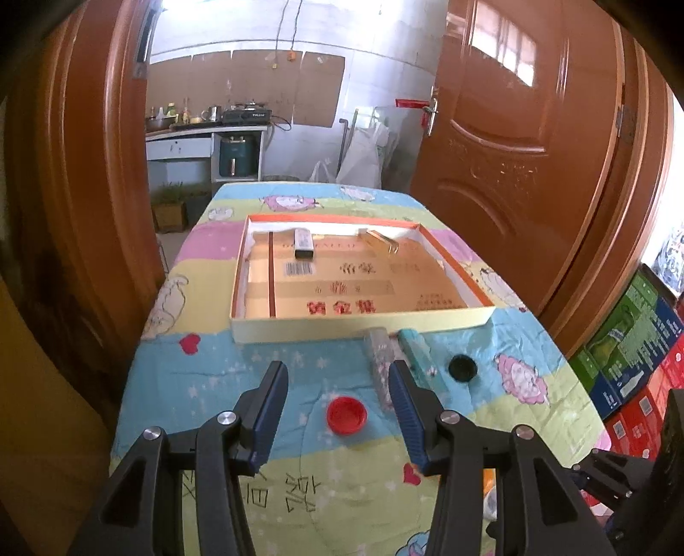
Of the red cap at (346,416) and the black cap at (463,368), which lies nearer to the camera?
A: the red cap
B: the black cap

A

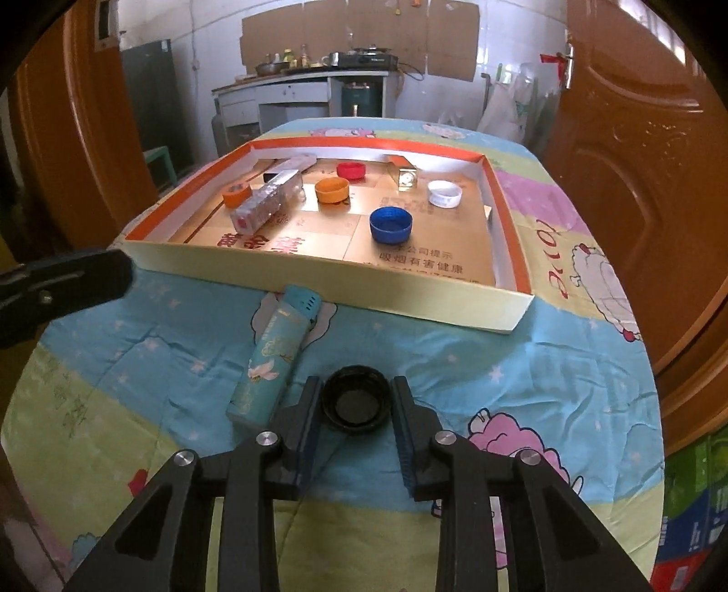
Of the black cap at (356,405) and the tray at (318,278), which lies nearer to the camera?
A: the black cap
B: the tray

A

